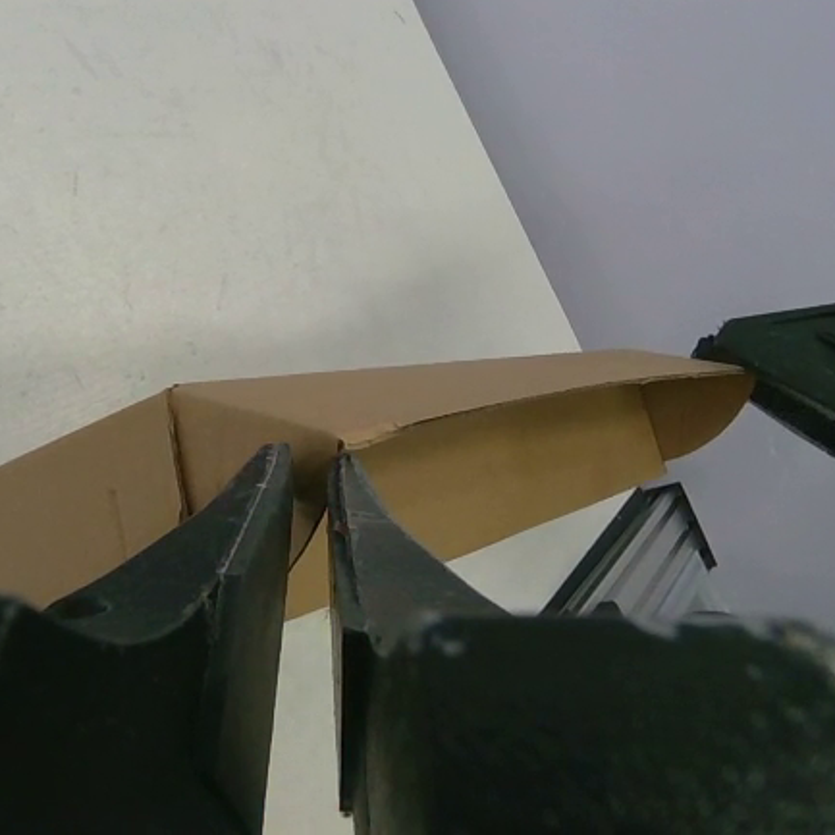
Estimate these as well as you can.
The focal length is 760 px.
Input: Determine whether the gripper is lined up with the plain brown cardboard paper box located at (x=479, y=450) to a tolerance of 5 centimetres.
Output: Nope.
Input: What's the forward offset of the plain brown cardboard paper box from the fingertips along the tool axis?
Output: Around 7.6 centimetres.
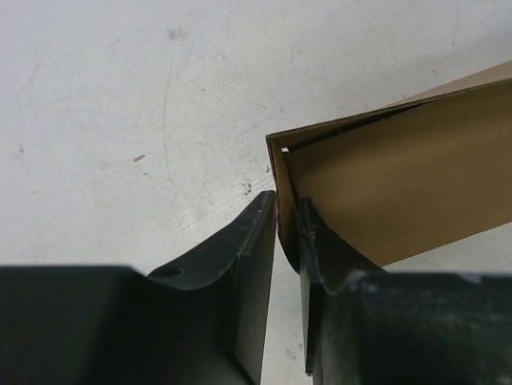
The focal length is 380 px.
Input: Determine whether the gripper is lined up with the plain brown cardboard paper box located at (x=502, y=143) to a tolerance of 3.8 centimetres.
Output: Nope.
Input: What's the forward offset of the plain brown cardboard paper box from the fingertips along the tool axis?
Output: Around 3.1 centimetres.
